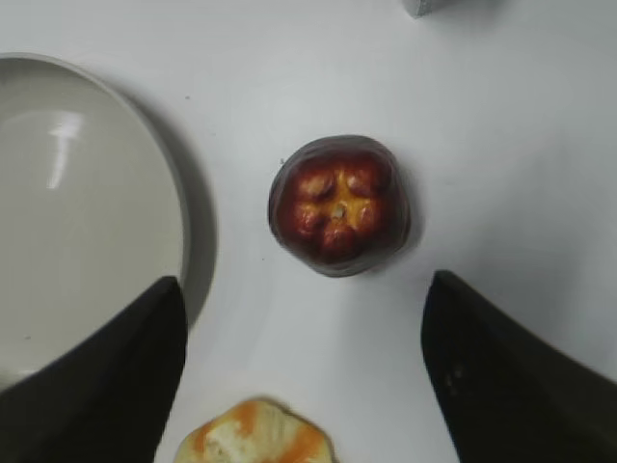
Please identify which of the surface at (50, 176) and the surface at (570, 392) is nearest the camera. The surface at (570, 392)
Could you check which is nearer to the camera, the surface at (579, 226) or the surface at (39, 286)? The surface at (579, 226)
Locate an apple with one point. (337, 204)
